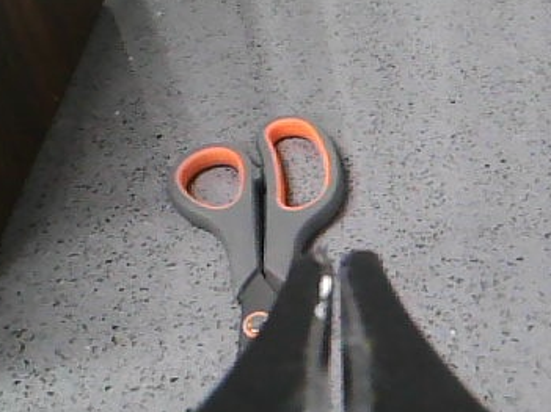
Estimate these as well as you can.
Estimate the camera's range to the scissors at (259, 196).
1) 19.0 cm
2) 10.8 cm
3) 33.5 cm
3)

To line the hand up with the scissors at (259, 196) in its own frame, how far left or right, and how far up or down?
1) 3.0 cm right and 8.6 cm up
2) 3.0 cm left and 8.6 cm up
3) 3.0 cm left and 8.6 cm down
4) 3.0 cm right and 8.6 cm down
3)

